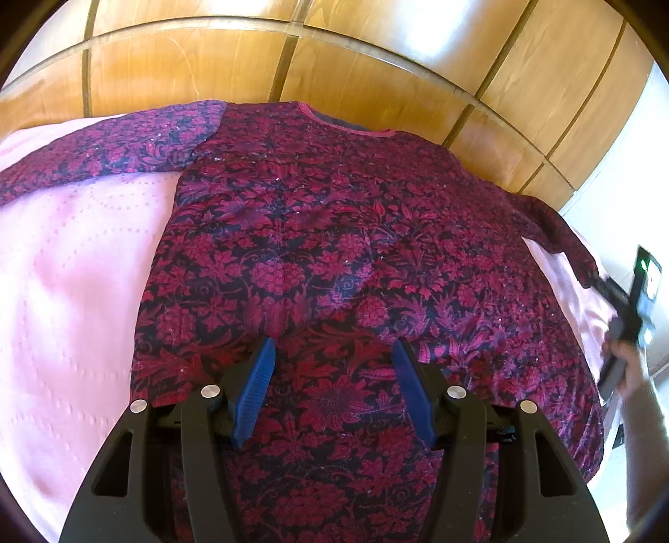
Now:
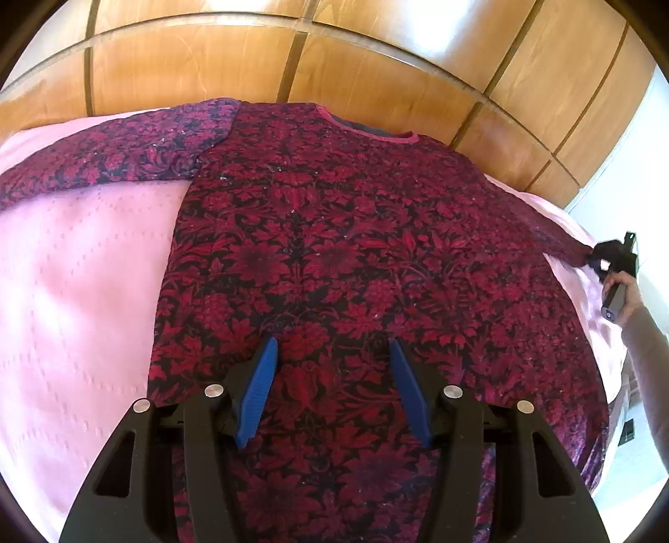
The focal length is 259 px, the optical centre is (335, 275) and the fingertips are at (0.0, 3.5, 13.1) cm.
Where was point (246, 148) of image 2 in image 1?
[234, 140]
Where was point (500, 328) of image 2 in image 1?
[467, 290]
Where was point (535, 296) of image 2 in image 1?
[509, 270]
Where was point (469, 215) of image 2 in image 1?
[440, 195]
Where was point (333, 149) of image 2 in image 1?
[312, 142]
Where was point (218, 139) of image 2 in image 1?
[209, 134]
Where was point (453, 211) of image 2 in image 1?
[424, 191]
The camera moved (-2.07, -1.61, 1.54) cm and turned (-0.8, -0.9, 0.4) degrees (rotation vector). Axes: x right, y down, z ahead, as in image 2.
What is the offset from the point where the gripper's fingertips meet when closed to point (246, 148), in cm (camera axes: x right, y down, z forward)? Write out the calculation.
Same point in image 1: (234, 140)
Lens distortion: too large to triangulate
Estimated depth ≈ 18.8 cm
Right of the camera ≈ -7.5 cm
Down from the camera ≈ -10.6 cm
From the fingertips = (right, down, depth) − fingertips = (-7.5, -10.6, 18.8) − (0.0, 3.5, 13.1) = (-7.5, -14.1, 5.7) cm
Between the fingers? no
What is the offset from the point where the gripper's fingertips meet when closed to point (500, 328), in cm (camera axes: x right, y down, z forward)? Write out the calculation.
Same point in image 1: (467, 290)
Lens distortion: too large to triangulate
Estimated depth ≈ 15.4 cm
Right of the camera ≈ 11.7 cm
Down from the camera ≈ 3.8 cm
From the fingertips = (right, down, depth) − fingertips = (11.7, 3.8, 15.4) − (0.0, 3.5, 13.1) = (11.7, 0.3, 2.3) cm
Between the fingers? no
